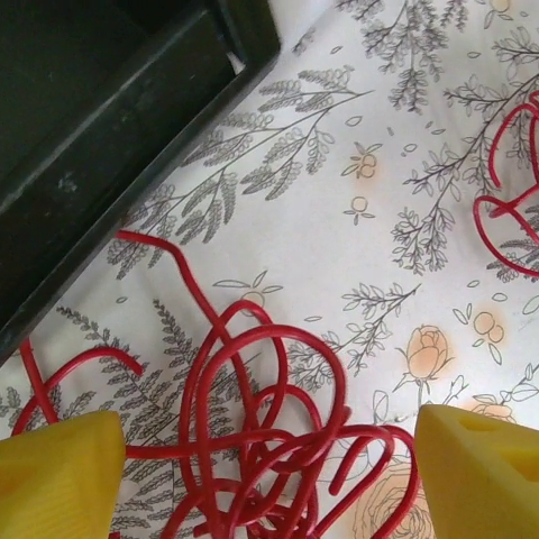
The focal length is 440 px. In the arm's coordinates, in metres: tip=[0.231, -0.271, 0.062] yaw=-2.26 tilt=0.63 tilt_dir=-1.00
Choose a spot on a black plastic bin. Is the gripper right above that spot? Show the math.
Black plastic bin: at (45, 111)
Where the gripper would land: (241, 405)
Error right in the picture ≈ -0.059 m
Error up in the picture ≈ 0.089 m
Picture right, in the arm's axes = (cos(yaw), sin(yaw)) = (cos(-2.26), sin(-2.26)) = (-0.636, -0.772)
Picture up, in the arm's axes = (-sin(yaw), cos(yaw)) = (0.772, -0.636)
Move = error right · picture right + error up · picture up = -0.059 · (-0.636, -0.772) + 0.089 · (0.772, -0.636) = (0.106, -0.011) m
New position = tip + move = (0.231, -0.271) + (0.106, -0.011) = (0.337, -0.282) m
Distance to move = √(0.106² + (-0.011)²) = 0.107 m
Lined up (within 0.02 m)? 0.107 ≥ 0.02, so no
